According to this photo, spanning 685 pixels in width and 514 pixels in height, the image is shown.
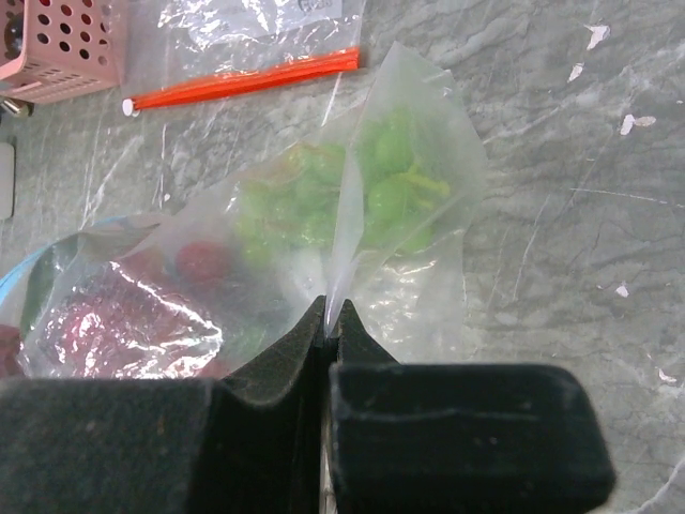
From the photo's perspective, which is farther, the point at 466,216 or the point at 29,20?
the point at 29,20

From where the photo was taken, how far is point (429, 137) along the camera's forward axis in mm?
203

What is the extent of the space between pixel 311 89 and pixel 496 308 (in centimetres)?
17.3

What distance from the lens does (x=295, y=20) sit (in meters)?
0.272

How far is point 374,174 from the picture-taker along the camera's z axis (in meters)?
0.199

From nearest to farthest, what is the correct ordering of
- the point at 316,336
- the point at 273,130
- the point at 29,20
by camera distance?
the point at 316,336, the point at 273,130, the point at 29,20

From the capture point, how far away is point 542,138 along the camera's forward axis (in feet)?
0.614

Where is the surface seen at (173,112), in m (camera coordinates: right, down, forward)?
(-0.149, -0.119, 0.353)

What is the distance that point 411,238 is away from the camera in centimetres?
20.9

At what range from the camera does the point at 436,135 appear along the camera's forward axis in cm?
20.3

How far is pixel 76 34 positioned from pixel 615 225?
426mm

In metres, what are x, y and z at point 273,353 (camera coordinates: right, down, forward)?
(-0.017, 0.023, 0.095)

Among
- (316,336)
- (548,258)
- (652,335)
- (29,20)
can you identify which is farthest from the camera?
(29,20)

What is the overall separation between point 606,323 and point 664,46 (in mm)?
111

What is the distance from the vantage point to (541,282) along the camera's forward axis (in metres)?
0.187

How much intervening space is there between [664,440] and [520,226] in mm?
100

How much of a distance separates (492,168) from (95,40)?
14.56 inches

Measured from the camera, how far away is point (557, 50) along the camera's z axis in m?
0.184

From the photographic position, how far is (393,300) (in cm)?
21.7

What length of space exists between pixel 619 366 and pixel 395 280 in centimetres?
10.4

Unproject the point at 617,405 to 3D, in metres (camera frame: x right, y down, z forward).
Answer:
(0.109, 0.062, 0.170)

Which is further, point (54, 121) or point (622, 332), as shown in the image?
point (54, 121)
